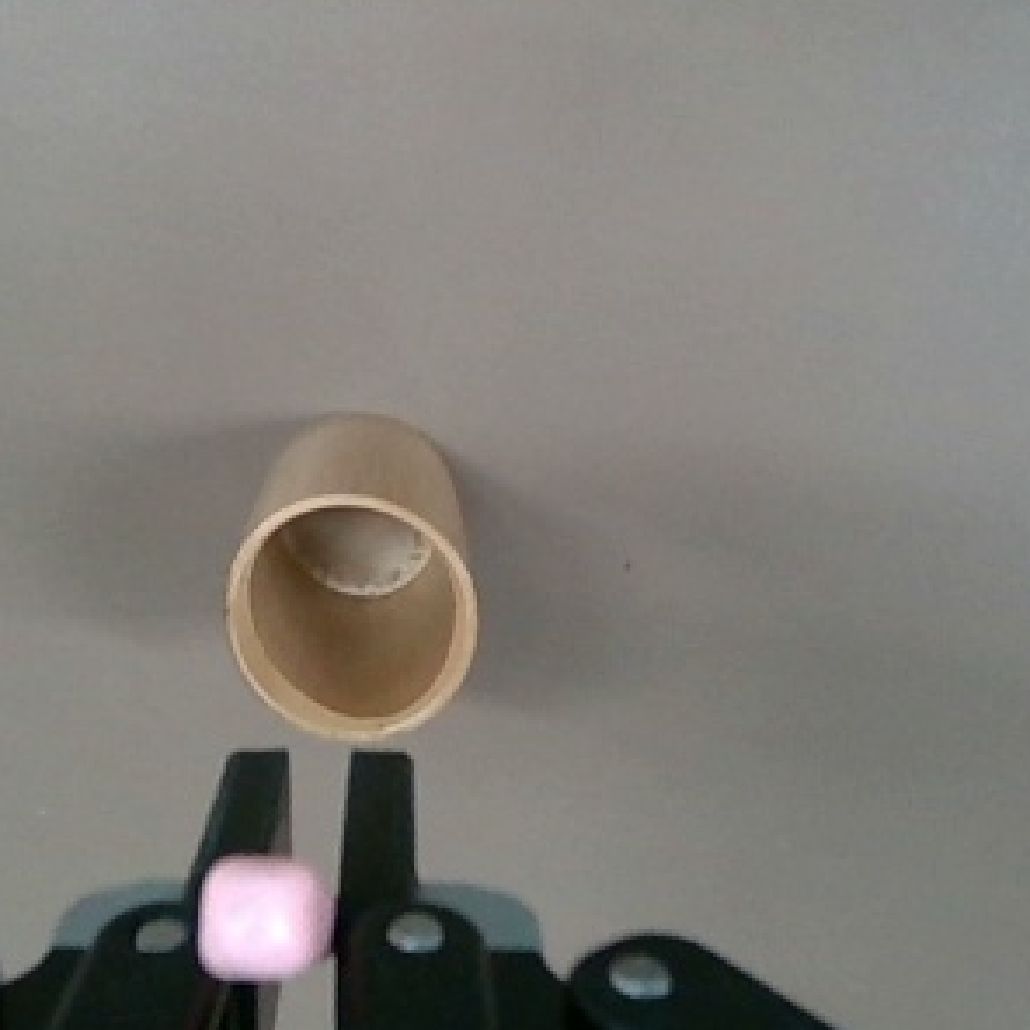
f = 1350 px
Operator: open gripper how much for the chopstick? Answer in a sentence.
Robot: To grasp the chopstick, the gripper must open about 1.2 centimetres.
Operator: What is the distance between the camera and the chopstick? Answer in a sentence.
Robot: The camera sees the chopstick at a depth of 11.8 centimetres.
